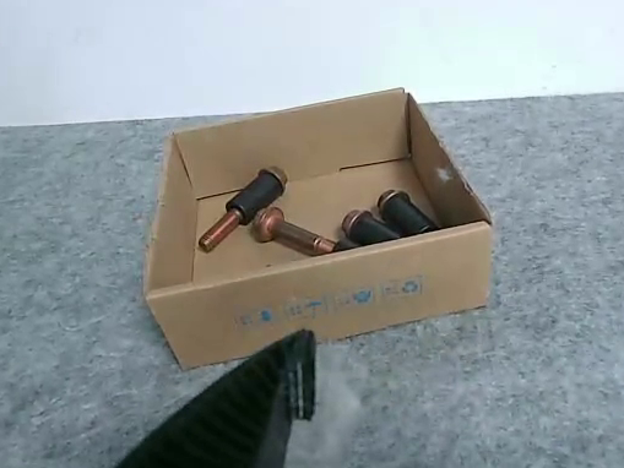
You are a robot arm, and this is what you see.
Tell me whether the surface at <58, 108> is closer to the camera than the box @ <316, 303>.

Nope

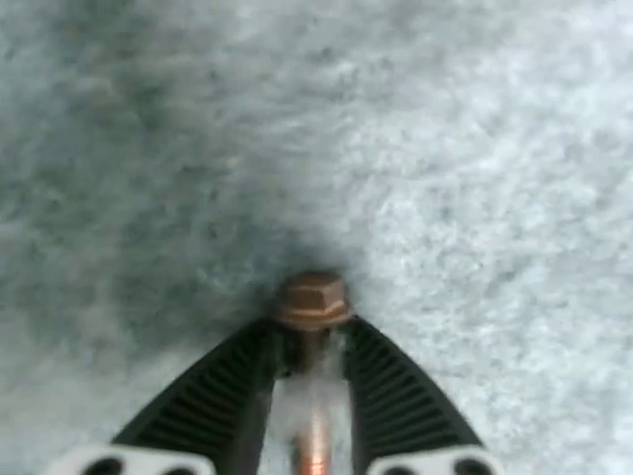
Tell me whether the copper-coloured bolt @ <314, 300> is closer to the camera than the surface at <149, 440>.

Nope

